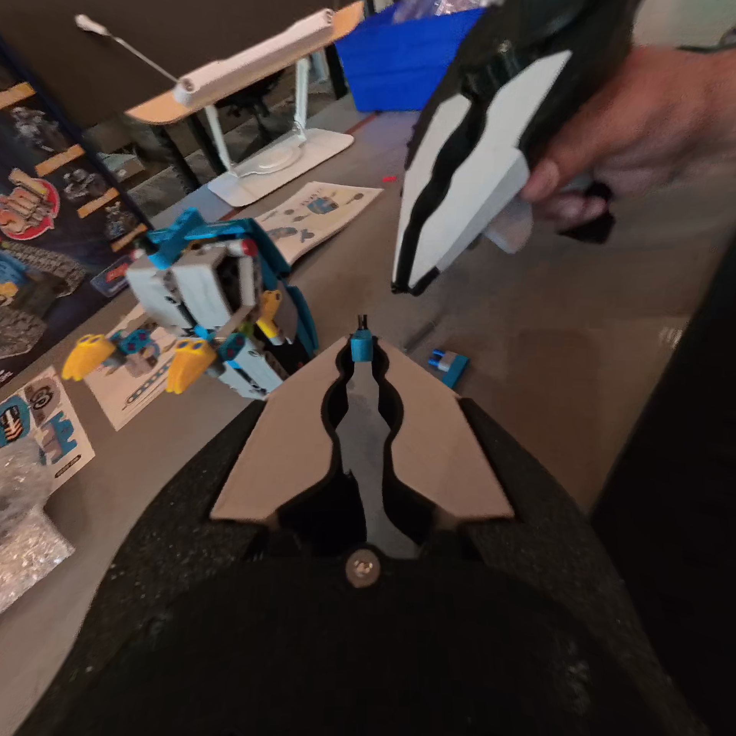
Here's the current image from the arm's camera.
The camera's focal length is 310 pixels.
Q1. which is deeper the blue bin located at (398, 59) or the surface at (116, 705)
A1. The blue bin located at (398, 59).

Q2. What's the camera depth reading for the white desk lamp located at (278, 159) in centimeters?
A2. About 49.7 cm.

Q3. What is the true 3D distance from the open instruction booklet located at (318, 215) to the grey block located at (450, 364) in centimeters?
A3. About 27.4 cm.

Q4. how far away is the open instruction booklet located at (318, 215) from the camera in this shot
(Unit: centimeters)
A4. About 37.3 cm.

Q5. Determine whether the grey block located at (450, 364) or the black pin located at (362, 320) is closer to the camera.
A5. The black pin.

